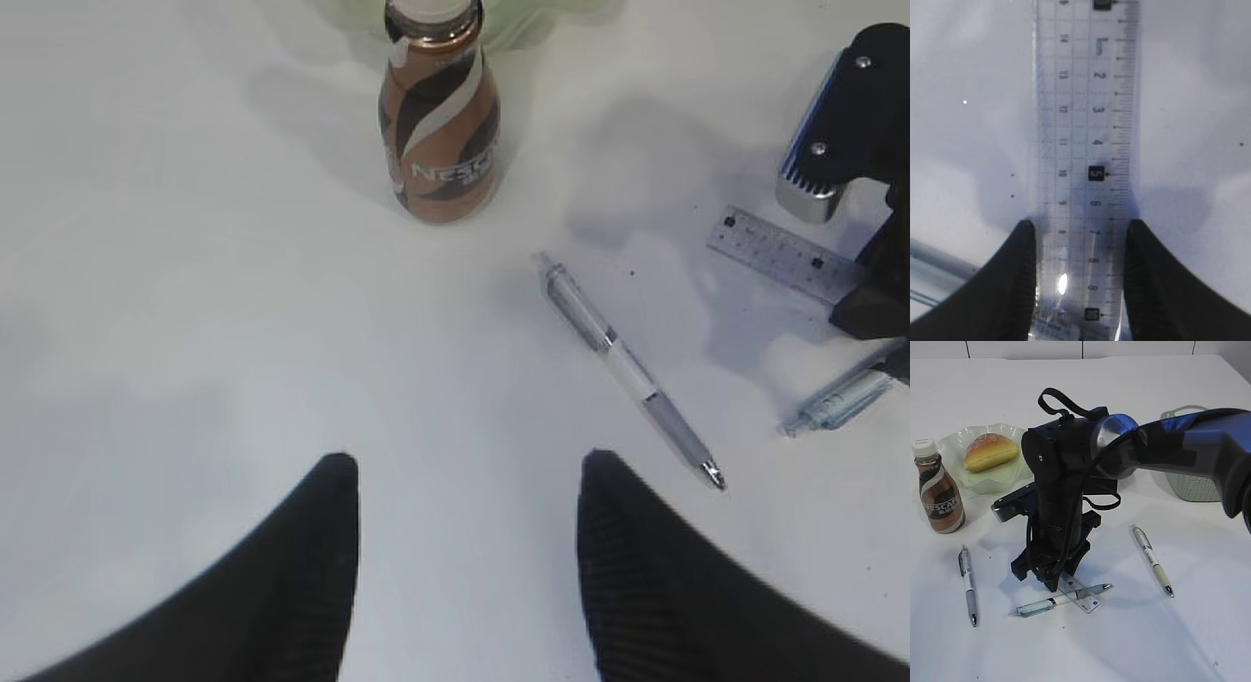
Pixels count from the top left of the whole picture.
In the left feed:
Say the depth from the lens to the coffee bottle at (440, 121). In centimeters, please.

29.7 centimeters from the camera.

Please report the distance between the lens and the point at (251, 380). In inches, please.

14.3 inches from the camera.

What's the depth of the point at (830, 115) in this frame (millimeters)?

244 millimeters from the camera.

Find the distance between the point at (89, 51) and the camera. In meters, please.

Roughly 0.424 meters from the viewpoint.

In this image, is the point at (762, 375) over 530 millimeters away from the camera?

No.

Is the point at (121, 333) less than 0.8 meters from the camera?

Yes.

